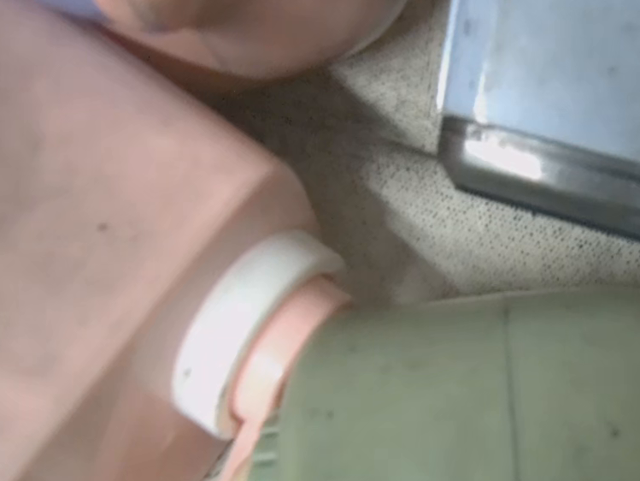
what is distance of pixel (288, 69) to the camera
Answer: It's 107 mm away.
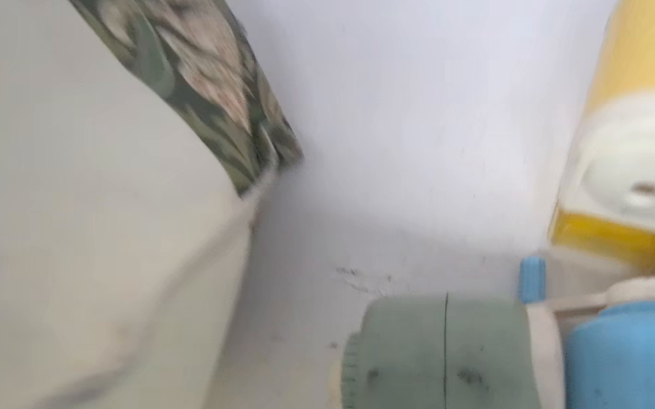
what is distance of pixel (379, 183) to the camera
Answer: It's 237 mm away.
